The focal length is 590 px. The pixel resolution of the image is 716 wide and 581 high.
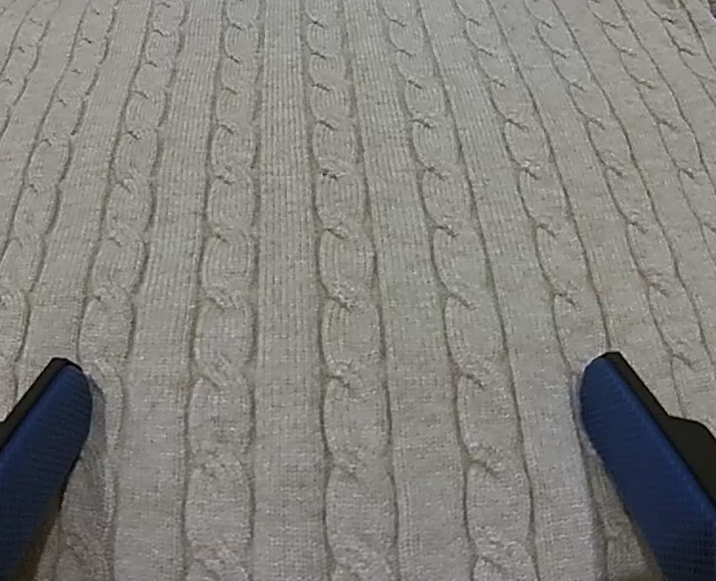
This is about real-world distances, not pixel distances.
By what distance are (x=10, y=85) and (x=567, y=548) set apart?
8.11 inches

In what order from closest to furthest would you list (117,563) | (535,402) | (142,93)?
(117,563) → (535,402) → (142,93)

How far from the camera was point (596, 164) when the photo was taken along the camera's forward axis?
0.15 meters

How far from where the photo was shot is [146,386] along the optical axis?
0.371 feet

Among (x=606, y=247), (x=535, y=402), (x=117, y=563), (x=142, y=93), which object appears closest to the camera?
(x=117, y=563)

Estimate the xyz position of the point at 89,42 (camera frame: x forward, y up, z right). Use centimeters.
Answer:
(17.9, 8.5, -9.5)

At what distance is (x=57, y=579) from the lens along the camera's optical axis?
0.09 m

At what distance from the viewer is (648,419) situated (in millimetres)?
89

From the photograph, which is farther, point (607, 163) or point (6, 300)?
point (607, 163)

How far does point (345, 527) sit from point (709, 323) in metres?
0.09

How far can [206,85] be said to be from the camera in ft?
0.54

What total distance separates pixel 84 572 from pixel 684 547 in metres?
0.10

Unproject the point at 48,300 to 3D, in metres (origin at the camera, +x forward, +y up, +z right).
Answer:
(0.122, -0.004, -0.070)

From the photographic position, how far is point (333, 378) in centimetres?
11.7

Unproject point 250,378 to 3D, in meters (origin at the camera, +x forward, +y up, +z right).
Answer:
(0.116, -0.018, -0.021)

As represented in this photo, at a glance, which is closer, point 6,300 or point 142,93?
point 6,300

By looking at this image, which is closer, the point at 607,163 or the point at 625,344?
the point at 625,344

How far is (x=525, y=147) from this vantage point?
0.501 feet

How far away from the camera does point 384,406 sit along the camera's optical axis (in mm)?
113

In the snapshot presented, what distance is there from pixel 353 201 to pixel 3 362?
0.295 feet

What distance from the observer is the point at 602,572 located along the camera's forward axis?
9.6 cm

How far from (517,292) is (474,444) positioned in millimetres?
37

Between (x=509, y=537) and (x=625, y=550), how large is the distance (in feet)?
0.08
